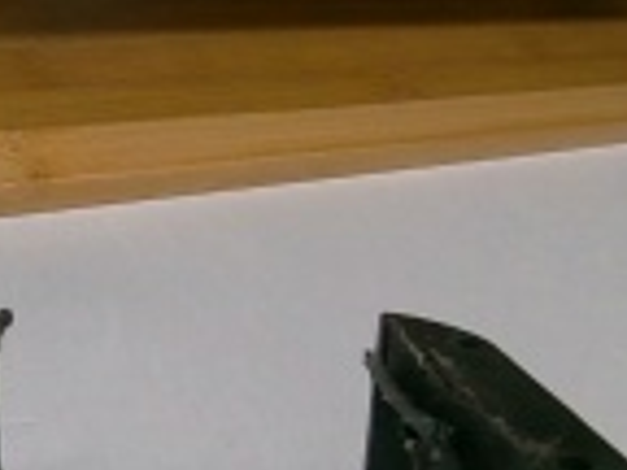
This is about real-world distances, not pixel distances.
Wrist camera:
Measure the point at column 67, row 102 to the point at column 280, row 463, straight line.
118 mm

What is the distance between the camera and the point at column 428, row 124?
303 mm

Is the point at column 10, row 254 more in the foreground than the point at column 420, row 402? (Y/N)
N

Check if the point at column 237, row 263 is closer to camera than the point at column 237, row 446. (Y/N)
N

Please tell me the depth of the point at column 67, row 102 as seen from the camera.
253 mm

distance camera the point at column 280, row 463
196 mm

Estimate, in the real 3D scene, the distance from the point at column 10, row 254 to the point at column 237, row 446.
68 mm

